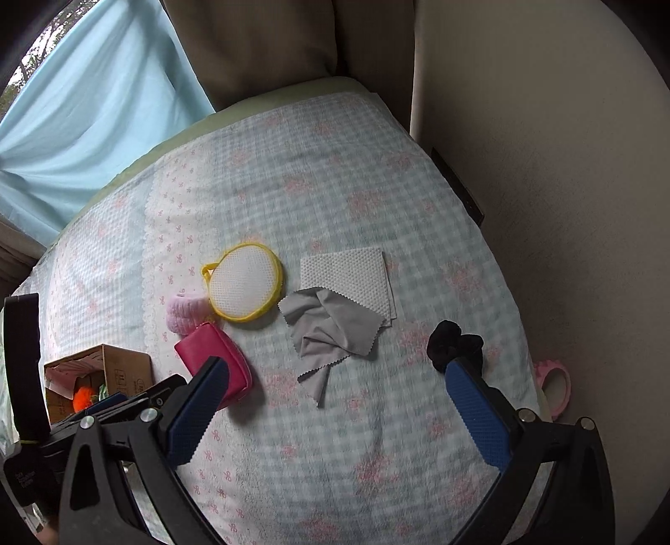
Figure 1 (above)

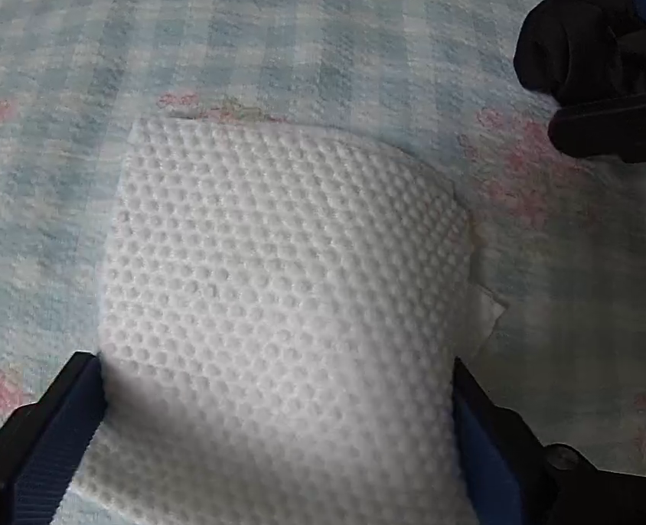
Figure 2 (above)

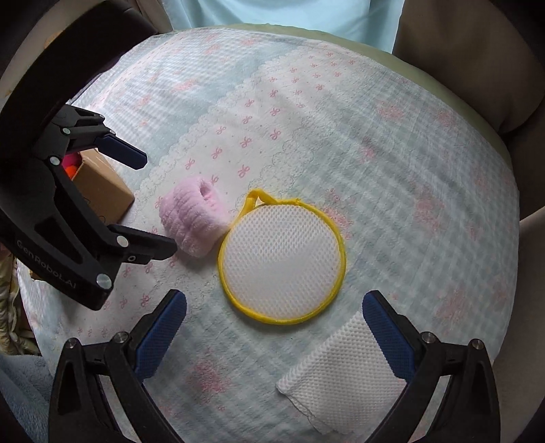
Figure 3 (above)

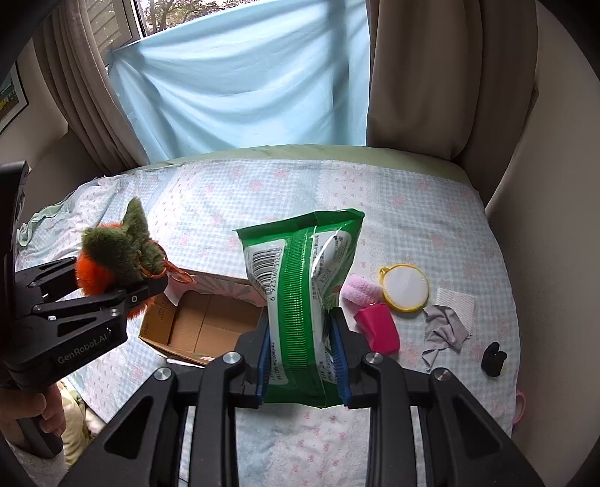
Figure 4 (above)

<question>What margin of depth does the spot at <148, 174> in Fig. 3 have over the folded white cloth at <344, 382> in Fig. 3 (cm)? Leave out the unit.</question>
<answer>9.2</answer>
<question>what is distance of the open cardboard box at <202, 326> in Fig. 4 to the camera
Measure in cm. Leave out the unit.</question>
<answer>41.5</answer>
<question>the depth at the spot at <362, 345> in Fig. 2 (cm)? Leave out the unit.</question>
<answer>10.4</answer>
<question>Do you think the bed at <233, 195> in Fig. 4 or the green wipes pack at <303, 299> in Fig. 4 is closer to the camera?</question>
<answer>green wipes pack</answer>
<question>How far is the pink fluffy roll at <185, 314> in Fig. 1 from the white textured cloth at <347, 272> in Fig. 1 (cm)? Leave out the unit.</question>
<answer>19.9</answer>
